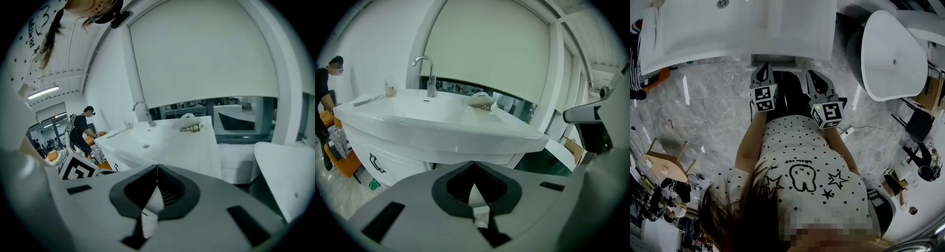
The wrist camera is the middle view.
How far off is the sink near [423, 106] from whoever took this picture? 0.417 m.
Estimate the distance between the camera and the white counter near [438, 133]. 0.117 m or so.
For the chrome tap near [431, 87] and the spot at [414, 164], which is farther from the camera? The chrome tap near [431, 87] is the more distant one.
